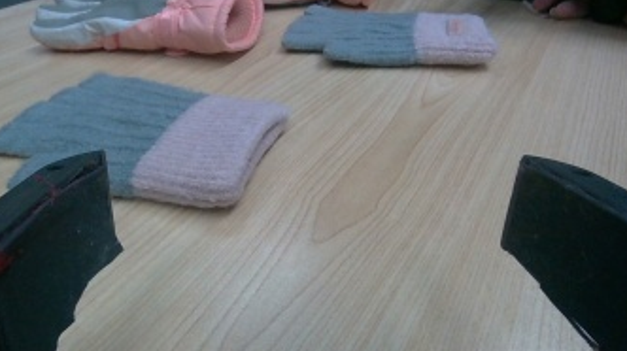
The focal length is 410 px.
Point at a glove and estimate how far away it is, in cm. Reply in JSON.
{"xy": [357, 36], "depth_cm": 30.6}
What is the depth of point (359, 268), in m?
0.156
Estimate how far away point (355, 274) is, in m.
0.154
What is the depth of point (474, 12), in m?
0.379
